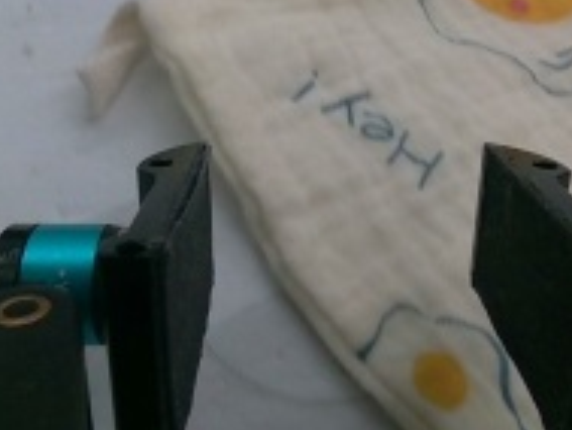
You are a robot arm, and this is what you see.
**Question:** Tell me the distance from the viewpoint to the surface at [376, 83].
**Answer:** 6 in

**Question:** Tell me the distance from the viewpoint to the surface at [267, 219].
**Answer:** 5 in

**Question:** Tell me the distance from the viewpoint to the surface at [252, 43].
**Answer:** 6 in

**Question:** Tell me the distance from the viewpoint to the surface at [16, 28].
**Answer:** 6 in

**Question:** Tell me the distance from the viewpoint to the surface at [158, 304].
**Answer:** 3 in

